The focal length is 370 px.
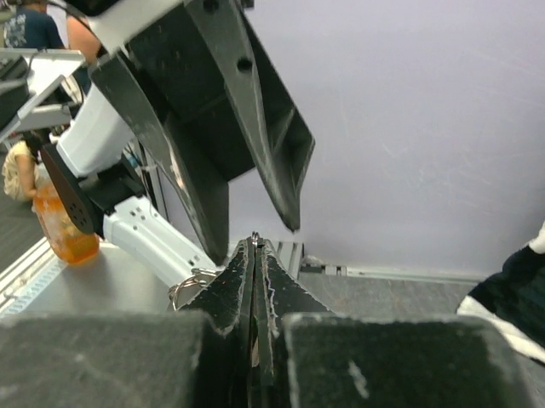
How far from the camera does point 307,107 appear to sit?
24.55 inches

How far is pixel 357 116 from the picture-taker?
2.023 feet

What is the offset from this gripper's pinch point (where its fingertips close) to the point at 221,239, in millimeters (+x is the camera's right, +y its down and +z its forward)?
(-18, 0, 31)

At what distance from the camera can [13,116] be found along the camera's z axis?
1.429 feet

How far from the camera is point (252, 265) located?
11.4cm

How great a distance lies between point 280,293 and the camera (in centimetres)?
9.1

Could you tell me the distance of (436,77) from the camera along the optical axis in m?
0.569

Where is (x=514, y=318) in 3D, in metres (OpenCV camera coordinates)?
(0.353, 0.167, 0.544)

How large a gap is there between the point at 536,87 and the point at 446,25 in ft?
0.540

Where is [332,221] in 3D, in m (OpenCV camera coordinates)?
(0.116, 0.034, 0.722)

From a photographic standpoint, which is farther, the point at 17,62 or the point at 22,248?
the point at 22,248

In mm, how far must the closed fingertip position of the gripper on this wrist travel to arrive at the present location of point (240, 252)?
20

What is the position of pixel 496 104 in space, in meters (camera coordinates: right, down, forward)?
(0.343, -0.152, 0.574)

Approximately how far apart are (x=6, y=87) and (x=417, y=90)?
0.573 meters

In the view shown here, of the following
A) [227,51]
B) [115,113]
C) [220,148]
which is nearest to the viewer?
[227,51]

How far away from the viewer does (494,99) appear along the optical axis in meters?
0.570

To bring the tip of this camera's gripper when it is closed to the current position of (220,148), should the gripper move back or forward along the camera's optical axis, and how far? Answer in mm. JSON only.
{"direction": "forward", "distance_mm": 74}

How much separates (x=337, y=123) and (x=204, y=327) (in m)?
0.621

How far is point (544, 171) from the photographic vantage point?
1.994 feet

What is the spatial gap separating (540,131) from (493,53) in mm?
148

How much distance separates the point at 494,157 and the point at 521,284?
0.668 feet

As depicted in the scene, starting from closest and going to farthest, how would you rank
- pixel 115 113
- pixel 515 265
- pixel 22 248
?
pixel 115 113 → pixel 515 265 → pixel 22 248

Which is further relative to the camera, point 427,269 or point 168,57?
point 427,269

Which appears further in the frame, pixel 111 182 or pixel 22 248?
pixel 22 248

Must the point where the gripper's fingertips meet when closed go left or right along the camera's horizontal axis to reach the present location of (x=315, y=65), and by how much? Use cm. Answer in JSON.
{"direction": "right", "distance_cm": 7.5}

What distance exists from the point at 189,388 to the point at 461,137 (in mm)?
666

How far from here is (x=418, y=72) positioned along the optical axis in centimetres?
56.9
